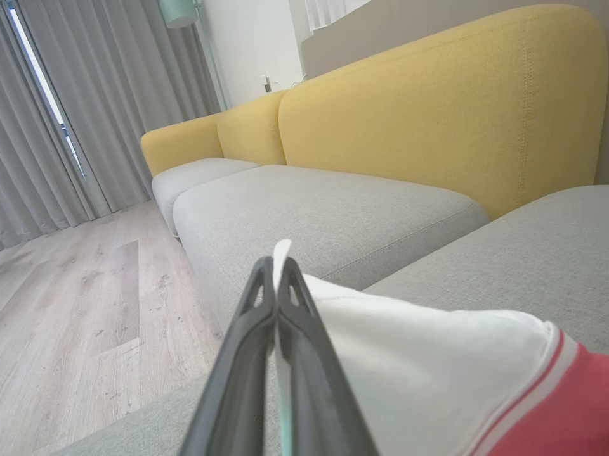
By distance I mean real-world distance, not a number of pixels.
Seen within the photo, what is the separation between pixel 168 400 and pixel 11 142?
11.341 ft

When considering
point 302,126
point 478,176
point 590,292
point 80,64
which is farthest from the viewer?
point 80,64

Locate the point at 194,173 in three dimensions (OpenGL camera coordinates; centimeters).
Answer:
(-62.5, 30.9, -171.9)

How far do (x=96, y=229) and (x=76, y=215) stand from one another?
1.956ft

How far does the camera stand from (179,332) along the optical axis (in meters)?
0.968

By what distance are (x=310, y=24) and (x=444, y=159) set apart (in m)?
1.283

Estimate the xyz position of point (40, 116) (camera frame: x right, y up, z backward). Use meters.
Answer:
(-2.377, 1.015, -2.551)

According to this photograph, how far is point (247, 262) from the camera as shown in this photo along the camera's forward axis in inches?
22.11

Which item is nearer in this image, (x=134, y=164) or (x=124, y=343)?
(x=124, y=343)

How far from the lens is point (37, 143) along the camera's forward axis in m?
2.580

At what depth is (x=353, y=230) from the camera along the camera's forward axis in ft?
1.931

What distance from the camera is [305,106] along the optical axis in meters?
1.247

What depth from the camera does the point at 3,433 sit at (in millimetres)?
681

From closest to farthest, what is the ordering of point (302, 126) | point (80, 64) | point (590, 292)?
1. point (590, 292)
2. point (302, 126)
3. point (80, 64)

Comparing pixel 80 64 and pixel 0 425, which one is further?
pixel 80 64

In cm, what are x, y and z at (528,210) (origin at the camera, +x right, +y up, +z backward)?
(36.1, 2.8, -52.8)

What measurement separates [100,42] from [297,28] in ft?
7.180

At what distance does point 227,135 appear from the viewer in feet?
7.352

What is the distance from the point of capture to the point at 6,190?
100.36 inches

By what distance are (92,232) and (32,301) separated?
3.944ft

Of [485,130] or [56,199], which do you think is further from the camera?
[56,199]

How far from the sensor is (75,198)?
2814 mm

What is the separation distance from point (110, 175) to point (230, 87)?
4.854 feet
